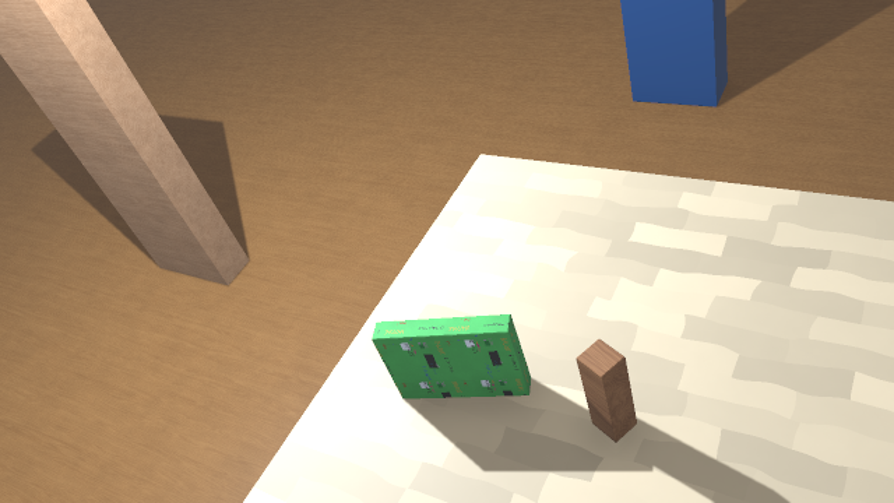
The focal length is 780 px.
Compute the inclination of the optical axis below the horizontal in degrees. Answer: Around 42 degrees.
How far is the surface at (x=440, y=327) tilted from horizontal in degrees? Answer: Around 1 degree.
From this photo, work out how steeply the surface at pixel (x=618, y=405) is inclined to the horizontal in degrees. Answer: Around 90 degrees.
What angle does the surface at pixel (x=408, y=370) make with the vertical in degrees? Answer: Around 0 degrees.
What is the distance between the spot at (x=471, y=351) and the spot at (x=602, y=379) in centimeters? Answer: Around 14.6 cm.
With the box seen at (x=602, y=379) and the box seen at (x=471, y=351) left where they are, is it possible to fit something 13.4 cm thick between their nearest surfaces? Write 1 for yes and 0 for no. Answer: 0
